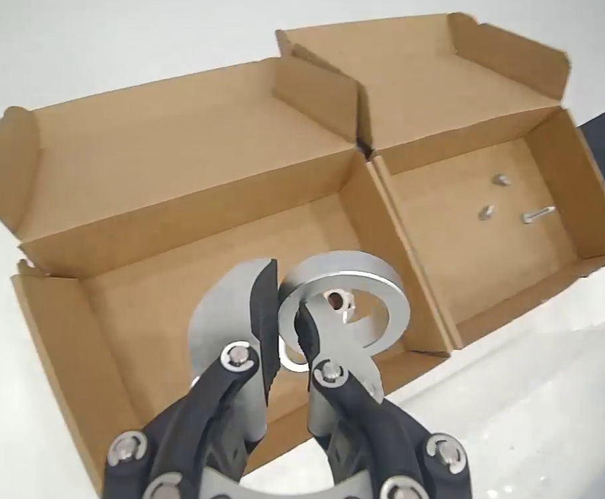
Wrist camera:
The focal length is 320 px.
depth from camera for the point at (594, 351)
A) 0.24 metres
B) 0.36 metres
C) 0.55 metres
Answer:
B
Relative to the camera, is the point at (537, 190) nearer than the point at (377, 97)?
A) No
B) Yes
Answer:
A
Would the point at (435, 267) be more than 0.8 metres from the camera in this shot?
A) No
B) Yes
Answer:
A
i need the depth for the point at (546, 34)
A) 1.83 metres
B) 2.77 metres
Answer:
A
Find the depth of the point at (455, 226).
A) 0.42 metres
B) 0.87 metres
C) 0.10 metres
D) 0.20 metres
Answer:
A
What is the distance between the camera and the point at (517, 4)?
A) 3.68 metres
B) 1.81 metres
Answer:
B
